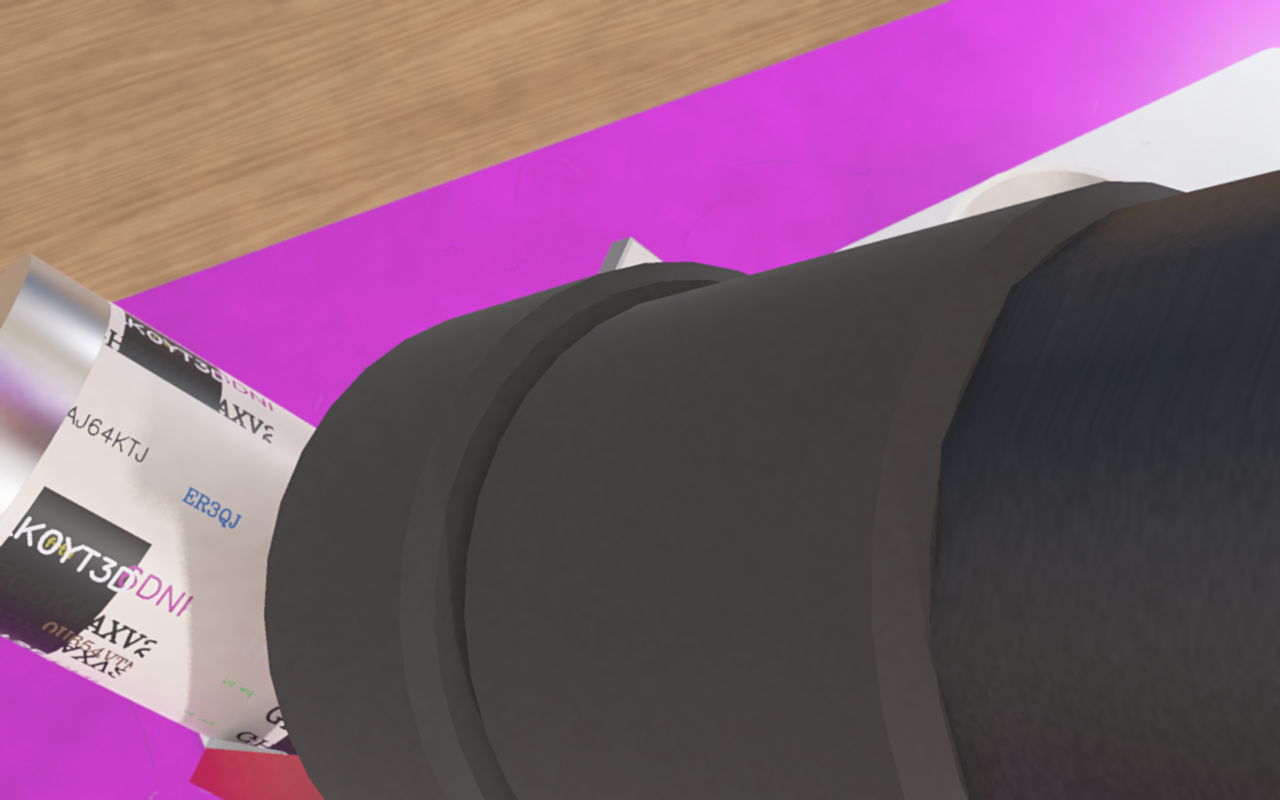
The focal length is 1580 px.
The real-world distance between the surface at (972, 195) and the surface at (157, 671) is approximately 356 mm.
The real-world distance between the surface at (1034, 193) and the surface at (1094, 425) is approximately 466 mm.
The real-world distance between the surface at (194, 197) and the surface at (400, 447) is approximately 1601 mm.
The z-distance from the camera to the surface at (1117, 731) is 103 mm.
